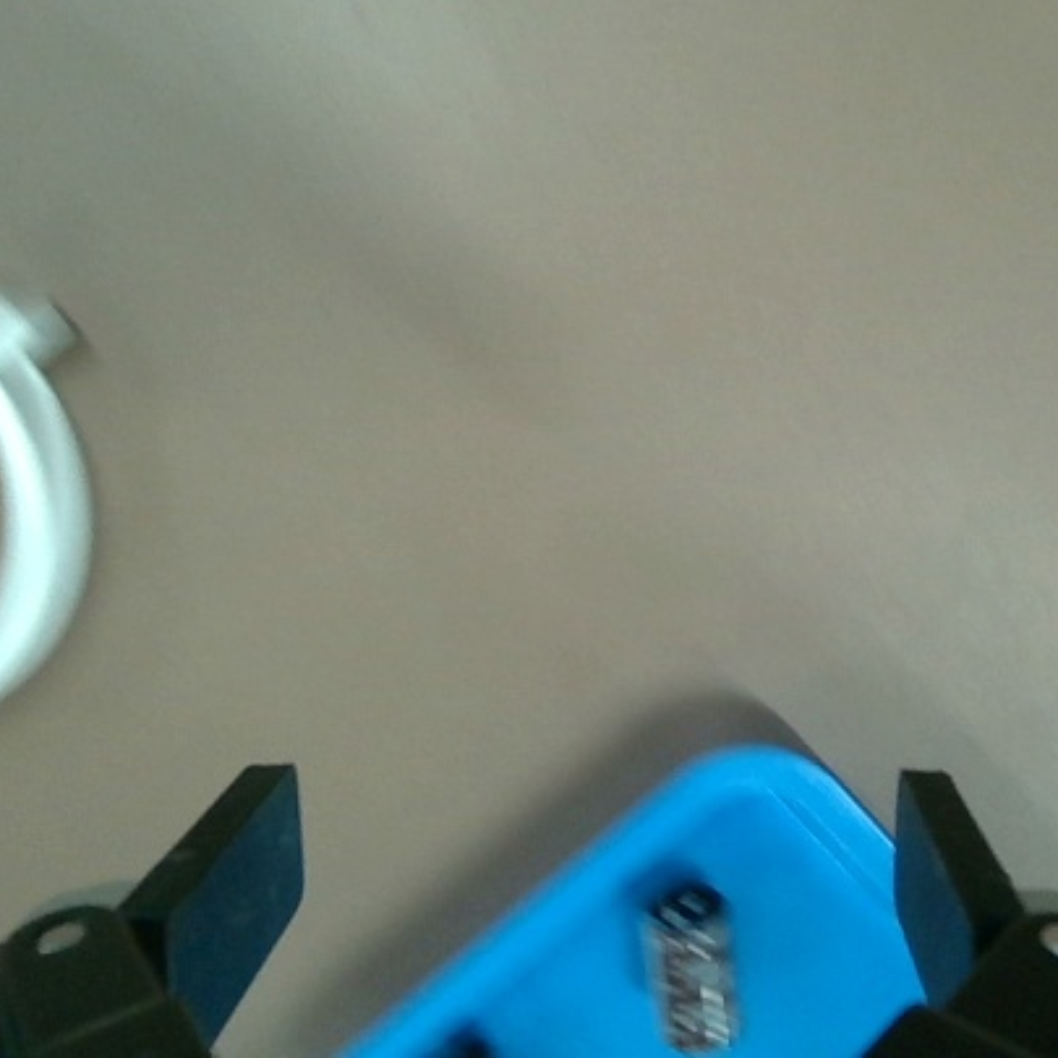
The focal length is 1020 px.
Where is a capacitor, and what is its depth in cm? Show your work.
Pixel: (693, 965)
Edges: (648, 971), (732, 963)
Apparent size = sqrt((732 - 648)^2 + (971 - 963)^2) = 84 px
Actual size: about 2.8 cm
Distance = focal length * actual size / apparent size = 1020 * 2.8 / 84 = 34.0 cm
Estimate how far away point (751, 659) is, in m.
0.351
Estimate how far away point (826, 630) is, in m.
0.351
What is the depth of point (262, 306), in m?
0.330
